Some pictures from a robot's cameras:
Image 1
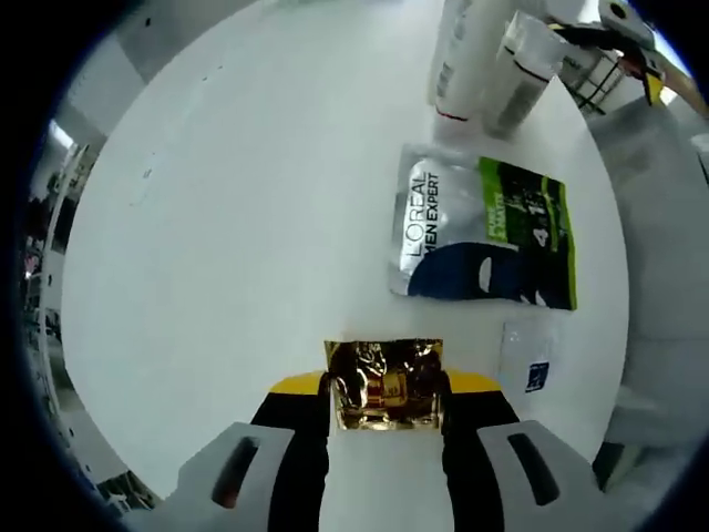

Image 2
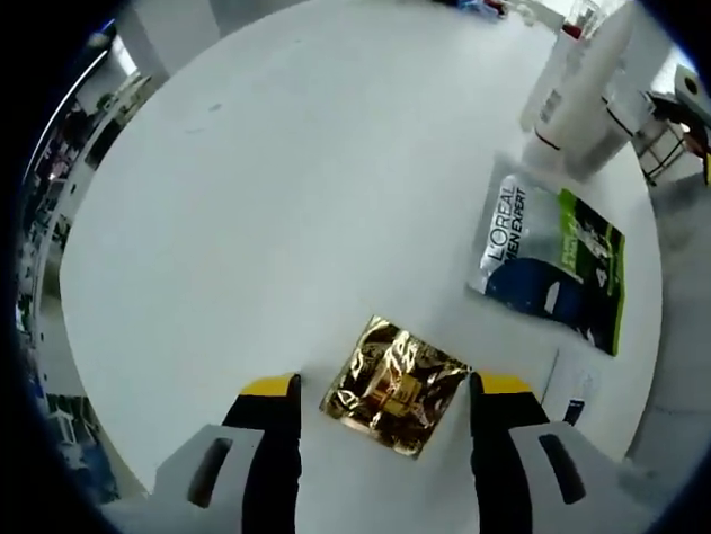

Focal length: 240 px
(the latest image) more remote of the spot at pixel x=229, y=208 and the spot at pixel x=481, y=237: the spot at pixel x=229, y=208
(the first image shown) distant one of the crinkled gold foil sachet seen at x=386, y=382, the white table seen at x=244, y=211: the white table
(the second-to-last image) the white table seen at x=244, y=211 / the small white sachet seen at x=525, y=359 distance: 0.238 m
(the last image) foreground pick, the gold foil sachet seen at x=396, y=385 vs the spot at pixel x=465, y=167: the gold foil sachet seen at x=396, y=385
